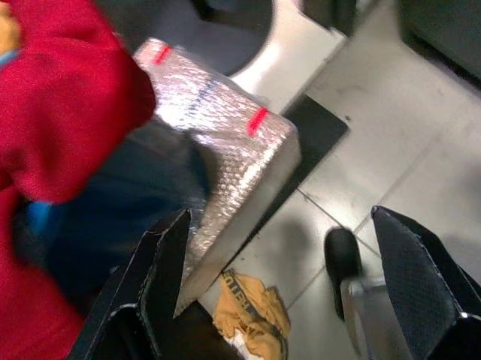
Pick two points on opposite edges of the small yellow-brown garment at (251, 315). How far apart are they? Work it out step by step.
Physical size ≈ 16.9 cm
Edges: (214, 308), (289, 323)
Apparent size = √((289 − 214)² + (323 − 308)²) = 76 px
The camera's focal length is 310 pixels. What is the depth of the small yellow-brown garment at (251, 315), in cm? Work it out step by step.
Depth = focal length × physical size / apparent size = 310 × 16.9 / 76 = 68.9 cm
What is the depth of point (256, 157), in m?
0.466
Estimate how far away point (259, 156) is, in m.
0.465
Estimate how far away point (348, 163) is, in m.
0.667
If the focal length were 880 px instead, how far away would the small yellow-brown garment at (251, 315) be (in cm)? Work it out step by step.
Depth = focal length × physical size / apparent size = 880 × 16.9 / 76 = 195.7 cm
